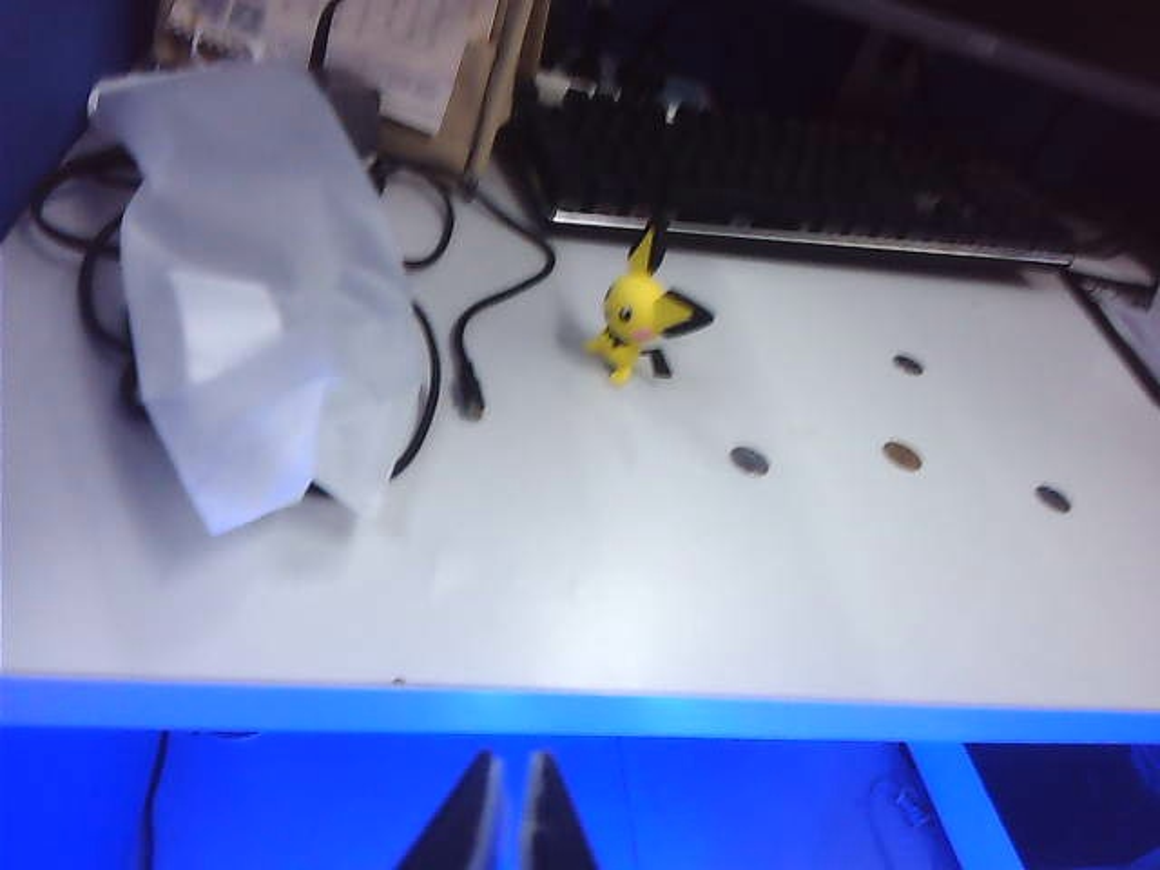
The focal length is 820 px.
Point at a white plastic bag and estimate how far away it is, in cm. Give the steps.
Location: (256, 292)
Opposite edges: (128, 315), (401, 268)
Size in the image = √((401 − 128)² + (315 − 268)²) = 277 px
Physical size ≈ 10.6 cm
Depth = focal length × physical size ÷ size in the image = 820 × 10.6 ÷ 277 = 31.4 cm
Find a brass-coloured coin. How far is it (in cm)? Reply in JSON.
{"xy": [905, 455], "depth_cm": 42.4}
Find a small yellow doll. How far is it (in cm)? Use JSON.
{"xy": [644, 321], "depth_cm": 37.5}
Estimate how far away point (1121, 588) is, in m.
0.392
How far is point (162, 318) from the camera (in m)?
0.291
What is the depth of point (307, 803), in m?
0.862
